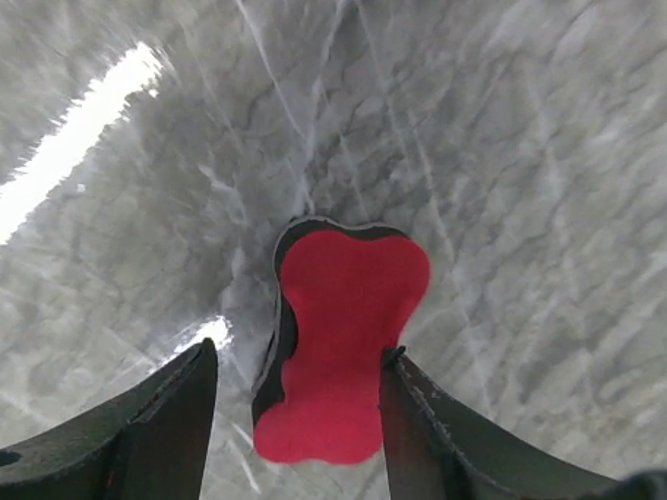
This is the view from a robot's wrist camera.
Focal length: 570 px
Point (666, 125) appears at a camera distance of 16.4 centimeters.
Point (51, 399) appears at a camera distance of 16.3 centimeters.
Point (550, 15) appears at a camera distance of 14.8 centimeters.
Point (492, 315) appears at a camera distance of 17.6 centimeters.
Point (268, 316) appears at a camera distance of 16.5 centimeters.
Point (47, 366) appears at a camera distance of 15.9 centimeters.
